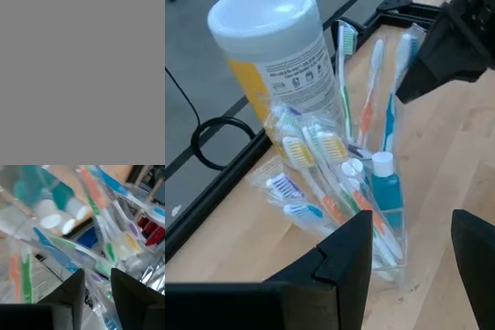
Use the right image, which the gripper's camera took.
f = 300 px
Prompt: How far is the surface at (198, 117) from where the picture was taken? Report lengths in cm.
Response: 192.8 cm

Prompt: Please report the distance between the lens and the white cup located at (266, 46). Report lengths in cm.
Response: 28.3 cm

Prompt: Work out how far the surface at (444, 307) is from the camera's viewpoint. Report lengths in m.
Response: 0.295 m

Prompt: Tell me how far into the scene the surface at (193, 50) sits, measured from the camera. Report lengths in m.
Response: 2.422 m

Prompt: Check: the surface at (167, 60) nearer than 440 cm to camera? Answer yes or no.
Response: yes

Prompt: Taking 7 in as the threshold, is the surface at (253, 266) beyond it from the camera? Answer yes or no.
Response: yes

